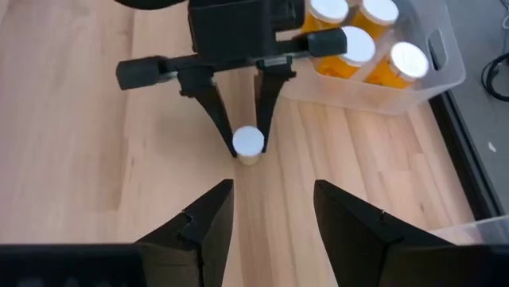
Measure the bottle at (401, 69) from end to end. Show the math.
Physical size ≈ 4.9 cm
Edge pixels: (388, 86), (419, 48)
Size in the image = √((419 - 388)² + (86 - 48)²) = 49 px
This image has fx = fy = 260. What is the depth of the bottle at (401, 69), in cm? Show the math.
Depth = focal length · physical size / size in the image = 260 · 4.9 / 49 = 26.0 cm
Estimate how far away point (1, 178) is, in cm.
22.0
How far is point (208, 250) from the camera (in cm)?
6.6
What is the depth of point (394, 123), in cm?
31.9
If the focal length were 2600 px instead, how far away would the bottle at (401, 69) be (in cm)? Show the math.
Depth = focal length · physical size / size in the image = 2600 · 4.9 / 49 = 260.0 cm
